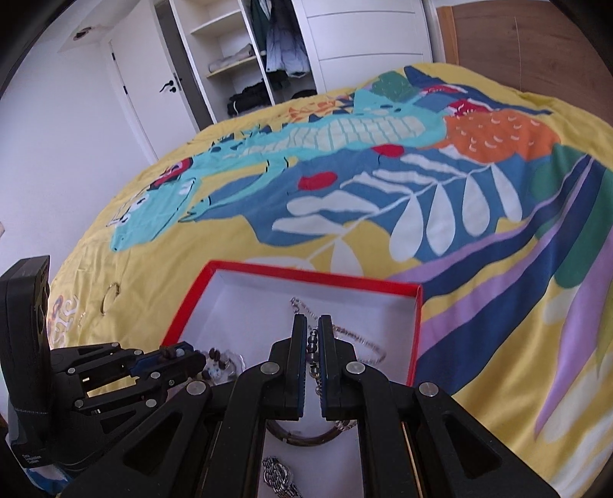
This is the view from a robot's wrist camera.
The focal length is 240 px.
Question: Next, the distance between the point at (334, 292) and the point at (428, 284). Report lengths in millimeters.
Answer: 86 millimeters.

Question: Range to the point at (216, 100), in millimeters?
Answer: 1173 millimeters.

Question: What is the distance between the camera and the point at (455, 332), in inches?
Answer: 6.1 inches.

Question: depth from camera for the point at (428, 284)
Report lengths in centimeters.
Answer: 19.2 centimeters.

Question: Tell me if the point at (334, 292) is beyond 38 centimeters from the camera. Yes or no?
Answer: No.

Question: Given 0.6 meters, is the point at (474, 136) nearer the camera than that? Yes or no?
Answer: Yes.

